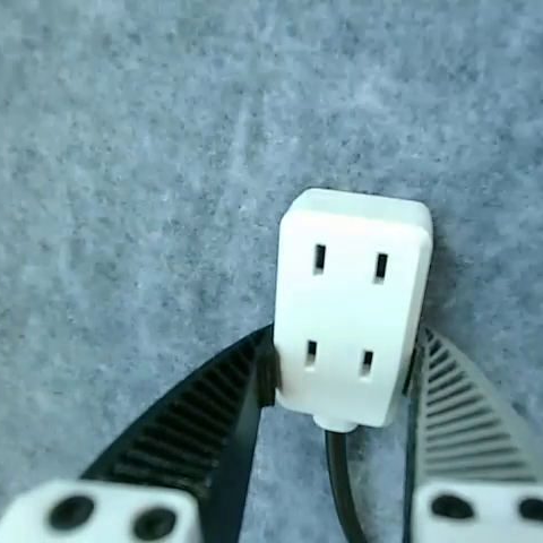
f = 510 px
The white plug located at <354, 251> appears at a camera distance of 9 cm.
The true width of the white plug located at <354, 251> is 3 cm.
